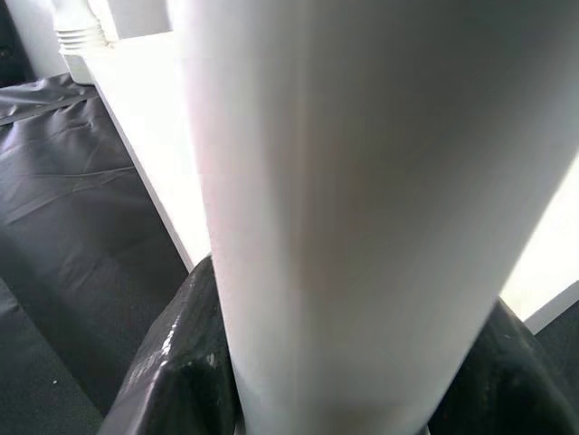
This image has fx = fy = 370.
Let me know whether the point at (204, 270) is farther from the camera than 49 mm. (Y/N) Y
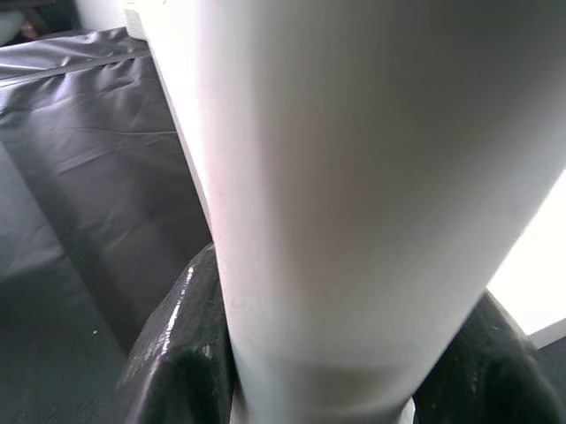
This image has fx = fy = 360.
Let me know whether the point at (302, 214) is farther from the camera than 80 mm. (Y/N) N
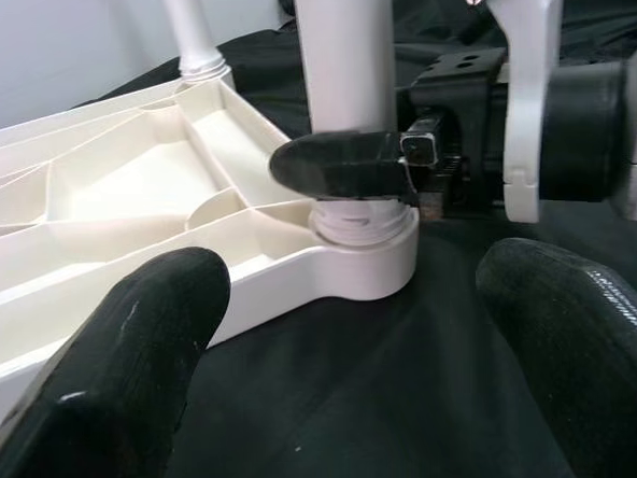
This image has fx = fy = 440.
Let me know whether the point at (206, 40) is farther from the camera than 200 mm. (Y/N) Y
